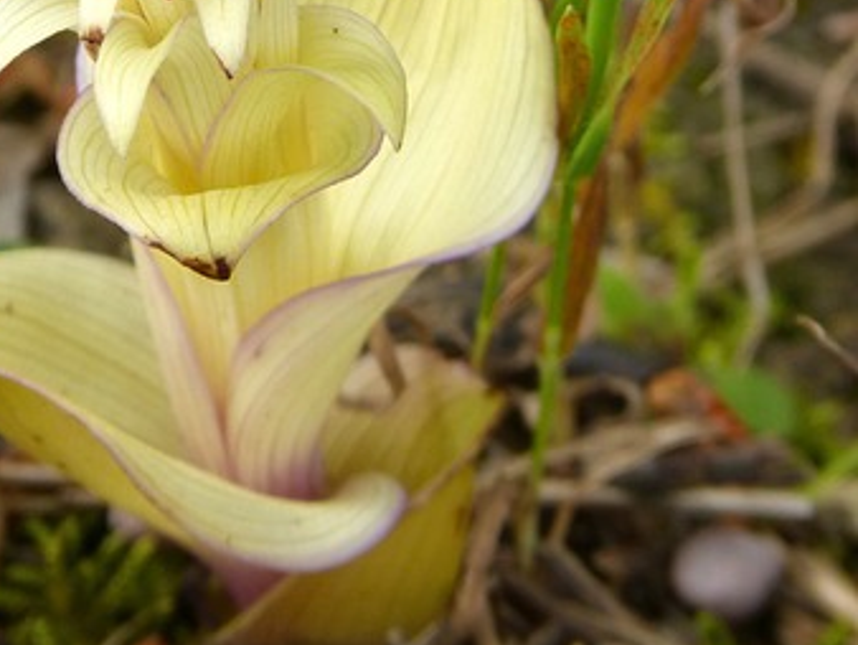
From where the picture was taken, the small pebble at (727, 572) is about 0.292 m away.
From the small pebble at (727, 572) to the pale yellow flower at (247, 153) it is 0.077 m.
From the viewpoint of this photo, the spot at (856, 392) is 0.319 m away.
The distance between the lens and the pale yellow flower at (247, 153) is 0.248 m.
The camera sees the spot at (349, 250) at a depth of 0.256 m.
The estimated distance from the spot at (856, 392) to the spot at (844, 146) is 0.038 m.
From the lens, the spot at (143, 600) is about 0.284 m away.
